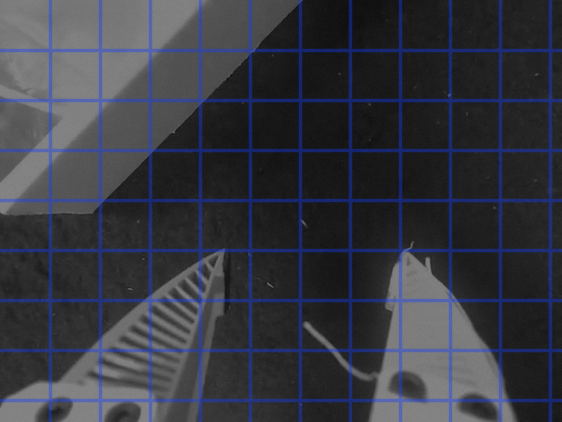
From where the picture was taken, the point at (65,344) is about 18 cm away.
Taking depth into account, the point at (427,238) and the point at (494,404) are 10 cm apart.
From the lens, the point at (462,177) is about 16 cm away.
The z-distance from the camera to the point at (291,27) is 18 cm.
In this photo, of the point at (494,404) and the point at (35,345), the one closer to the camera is the point at (494,404).
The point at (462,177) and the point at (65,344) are 19 cm apart.
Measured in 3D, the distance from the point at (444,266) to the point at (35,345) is 18 cm.
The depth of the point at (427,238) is 16 cm.
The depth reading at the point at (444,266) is 16 cm.
